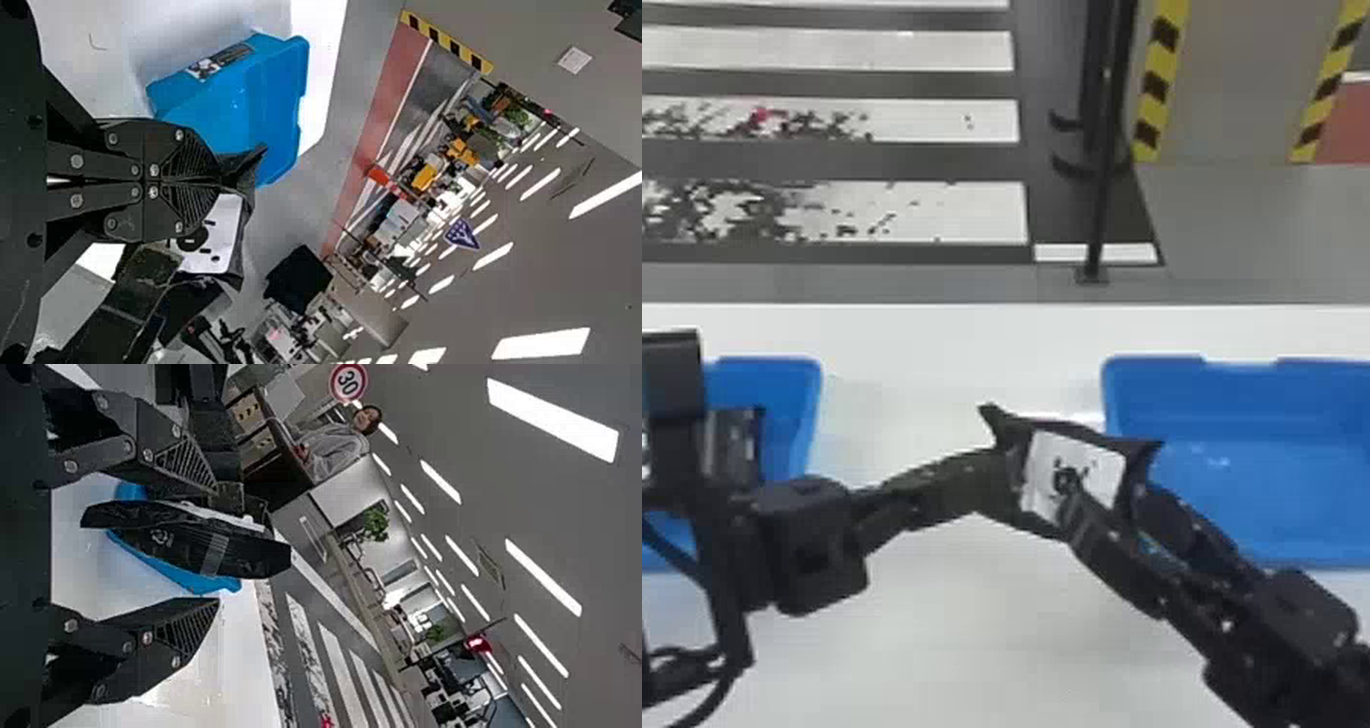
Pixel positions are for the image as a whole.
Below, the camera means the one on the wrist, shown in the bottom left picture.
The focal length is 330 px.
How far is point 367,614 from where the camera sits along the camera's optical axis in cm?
726.7

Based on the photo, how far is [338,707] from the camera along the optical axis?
2.998m

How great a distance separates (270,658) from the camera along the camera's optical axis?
2.401 metres

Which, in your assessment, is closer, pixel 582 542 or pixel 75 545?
pixel 75 545

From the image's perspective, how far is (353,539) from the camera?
27.007 ft

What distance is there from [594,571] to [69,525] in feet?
12.899

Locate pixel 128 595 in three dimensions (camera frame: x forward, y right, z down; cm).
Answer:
(43.8, -26.6, 6.8)

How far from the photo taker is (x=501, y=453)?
11.381ft

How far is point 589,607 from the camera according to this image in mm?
3527

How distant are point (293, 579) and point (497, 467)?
2.727m

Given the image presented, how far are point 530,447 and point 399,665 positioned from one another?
5383 mm

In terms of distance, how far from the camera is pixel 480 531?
526.7cm

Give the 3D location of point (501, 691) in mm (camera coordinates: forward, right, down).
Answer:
(8227, 4432, 3729)

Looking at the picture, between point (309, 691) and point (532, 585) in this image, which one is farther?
point (532, 585)

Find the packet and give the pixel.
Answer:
[250,559]

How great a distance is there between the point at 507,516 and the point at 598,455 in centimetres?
200.5

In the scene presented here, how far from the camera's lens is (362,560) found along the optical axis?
8.303 metres
